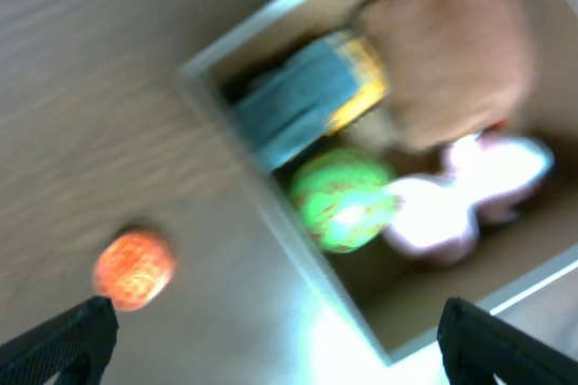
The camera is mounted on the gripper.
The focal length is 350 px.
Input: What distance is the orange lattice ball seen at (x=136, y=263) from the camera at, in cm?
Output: 26.0
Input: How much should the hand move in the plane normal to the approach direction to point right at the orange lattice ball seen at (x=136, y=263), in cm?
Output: 10.0 left; 9.0 down
